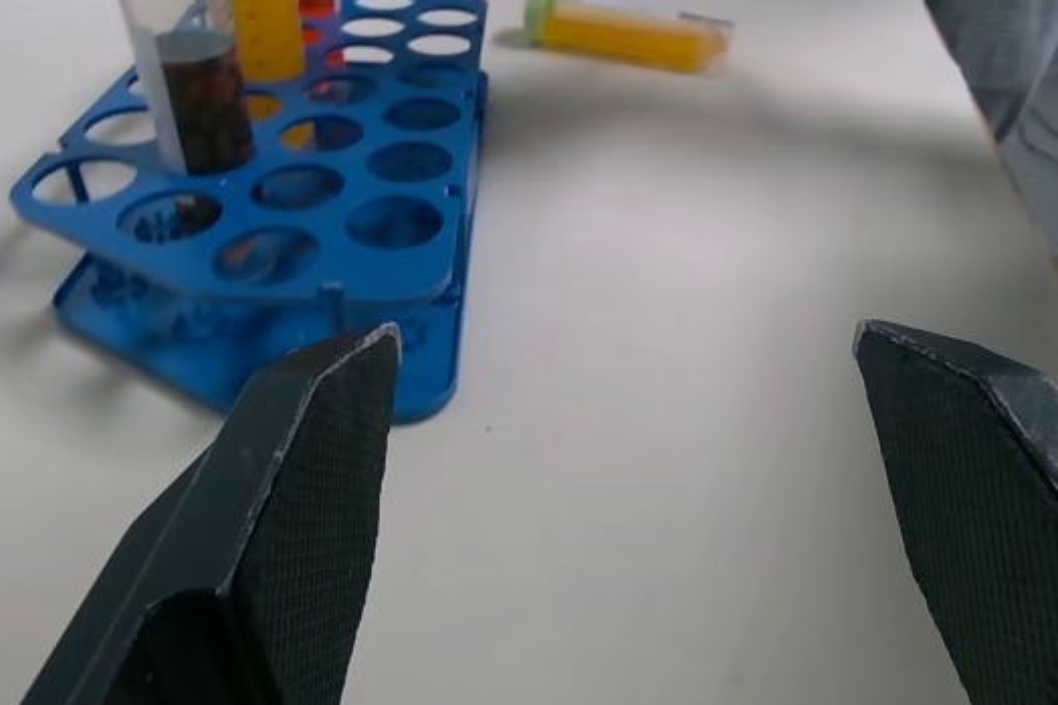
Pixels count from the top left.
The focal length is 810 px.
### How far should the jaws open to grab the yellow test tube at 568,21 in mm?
31 mm

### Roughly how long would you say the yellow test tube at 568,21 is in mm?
118 mm

